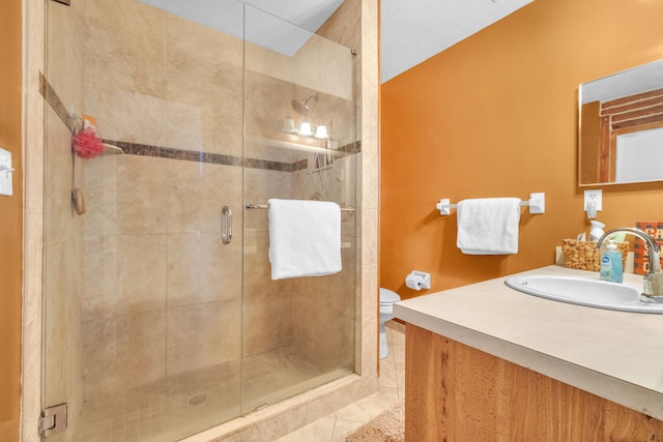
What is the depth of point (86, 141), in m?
1.346
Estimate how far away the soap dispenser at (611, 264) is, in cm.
95.8
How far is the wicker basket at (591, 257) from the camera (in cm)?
125.2
